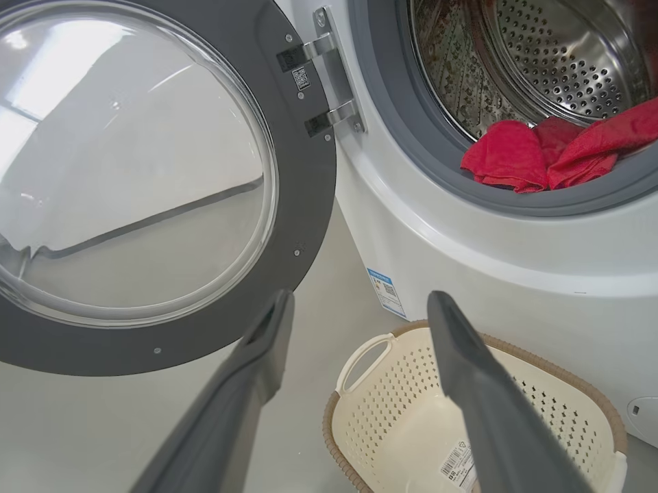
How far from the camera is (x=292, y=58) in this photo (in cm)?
35.8

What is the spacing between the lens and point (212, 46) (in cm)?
32.1

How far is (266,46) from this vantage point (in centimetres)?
34.3

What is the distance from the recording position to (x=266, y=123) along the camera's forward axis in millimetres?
367

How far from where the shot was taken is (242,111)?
0.356 m

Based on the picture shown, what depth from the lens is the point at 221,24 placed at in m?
0.318

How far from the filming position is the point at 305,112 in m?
0.381

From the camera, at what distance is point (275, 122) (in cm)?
37.1
